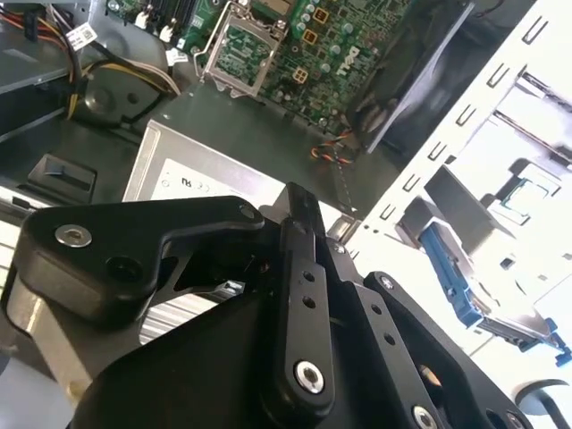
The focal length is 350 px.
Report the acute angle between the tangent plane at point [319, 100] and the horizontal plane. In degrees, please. 2
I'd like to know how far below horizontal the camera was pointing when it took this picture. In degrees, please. 56
